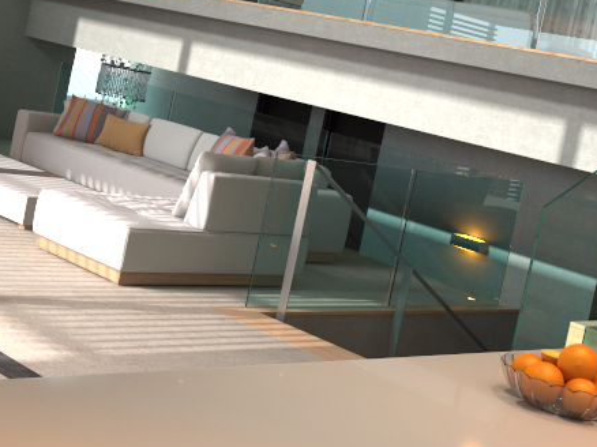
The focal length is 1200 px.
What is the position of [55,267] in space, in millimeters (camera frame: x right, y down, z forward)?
(-1504, 270, 7498)

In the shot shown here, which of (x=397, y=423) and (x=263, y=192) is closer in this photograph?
(x=397, y=423)

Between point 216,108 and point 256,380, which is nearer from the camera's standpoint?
point 256,380

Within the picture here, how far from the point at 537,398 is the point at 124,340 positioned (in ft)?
12.2

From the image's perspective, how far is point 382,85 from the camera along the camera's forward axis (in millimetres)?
9778

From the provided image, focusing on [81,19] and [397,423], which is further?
[81,19]

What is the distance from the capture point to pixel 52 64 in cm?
1382

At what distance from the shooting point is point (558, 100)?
8622 millimetres

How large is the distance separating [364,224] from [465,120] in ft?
5.13

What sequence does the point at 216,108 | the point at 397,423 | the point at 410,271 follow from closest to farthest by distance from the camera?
the point at 397,423
the point at 410,271
the point at 216,108

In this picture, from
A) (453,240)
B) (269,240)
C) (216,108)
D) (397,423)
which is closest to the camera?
(397,423)

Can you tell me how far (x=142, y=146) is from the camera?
11103mm

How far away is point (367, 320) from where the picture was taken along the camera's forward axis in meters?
8.21

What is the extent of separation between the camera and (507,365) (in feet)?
9.13

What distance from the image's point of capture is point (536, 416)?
271 centimetres

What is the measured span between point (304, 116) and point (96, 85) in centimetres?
240

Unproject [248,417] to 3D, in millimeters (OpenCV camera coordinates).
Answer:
(-92, 357, 2265)

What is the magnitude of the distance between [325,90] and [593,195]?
4508mm

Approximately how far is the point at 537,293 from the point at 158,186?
4604 millimetres

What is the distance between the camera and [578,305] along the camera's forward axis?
614 cm

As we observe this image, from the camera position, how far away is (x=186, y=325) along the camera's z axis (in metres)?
6.74

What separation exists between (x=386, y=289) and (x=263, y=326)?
159 cm

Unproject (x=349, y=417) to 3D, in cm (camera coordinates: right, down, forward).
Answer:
(10, 38, 240)
